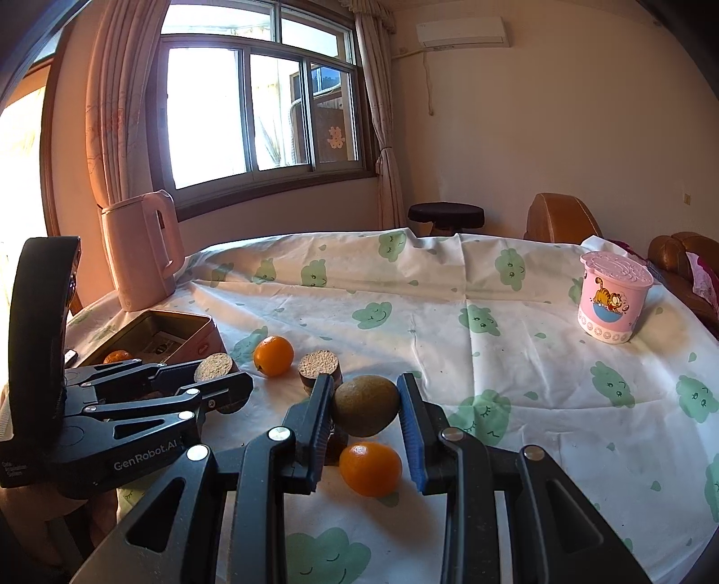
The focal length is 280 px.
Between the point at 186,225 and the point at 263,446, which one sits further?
the point at 186,225

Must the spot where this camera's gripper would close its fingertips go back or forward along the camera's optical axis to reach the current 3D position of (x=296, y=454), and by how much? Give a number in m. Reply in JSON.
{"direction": "back", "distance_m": 0.057}

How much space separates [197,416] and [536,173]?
2.491 m

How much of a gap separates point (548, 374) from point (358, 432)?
0.657 feet

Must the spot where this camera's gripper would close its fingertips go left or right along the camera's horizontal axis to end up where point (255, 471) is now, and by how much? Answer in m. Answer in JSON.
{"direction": "left", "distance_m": 0.029}

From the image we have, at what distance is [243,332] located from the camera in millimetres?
315

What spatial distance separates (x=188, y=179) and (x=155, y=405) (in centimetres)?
142.2

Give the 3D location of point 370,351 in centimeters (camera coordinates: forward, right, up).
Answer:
(26.6, 0.8, -4.1)

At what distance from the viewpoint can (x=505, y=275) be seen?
1.094ft

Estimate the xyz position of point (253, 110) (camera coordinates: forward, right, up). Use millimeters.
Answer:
(1182, -623, 1140)

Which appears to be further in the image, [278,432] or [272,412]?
[272,412]

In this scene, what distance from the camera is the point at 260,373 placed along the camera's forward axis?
0.805 ft

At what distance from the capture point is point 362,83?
5.818 ft

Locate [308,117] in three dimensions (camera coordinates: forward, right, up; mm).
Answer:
(1537, -368, 1317)

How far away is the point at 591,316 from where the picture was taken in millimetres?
239

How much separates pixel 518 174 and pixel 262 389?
7.931 feet

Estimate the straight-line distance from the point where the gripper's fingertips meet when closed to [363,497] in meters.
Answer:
0.077

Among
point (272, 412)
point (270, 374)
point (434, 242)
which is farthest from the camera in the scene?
point (434, 242)

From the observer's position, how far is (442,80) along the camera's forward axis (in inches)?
67.72

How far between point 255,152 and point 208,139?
293 mm

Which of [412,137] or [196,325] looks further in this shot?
[412,137]

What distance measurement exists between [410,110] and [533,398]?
2.664 metres

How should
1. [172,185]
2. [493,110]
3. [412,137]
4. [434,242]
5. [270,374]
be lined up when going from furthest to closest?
[412,137] → [493,110] → [172,185] → [434,242] → [270,374]

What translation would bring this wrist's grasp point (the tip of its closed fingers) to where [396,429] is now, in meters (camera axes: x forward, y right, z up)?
(0.053, 0.023, -0.049)

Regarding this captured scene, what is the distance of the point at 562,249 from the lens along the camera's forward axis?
0.334 metres

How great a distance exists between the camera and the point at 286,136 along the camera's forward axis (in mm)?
1518

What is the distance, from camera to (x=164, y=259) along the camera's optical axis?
435mm
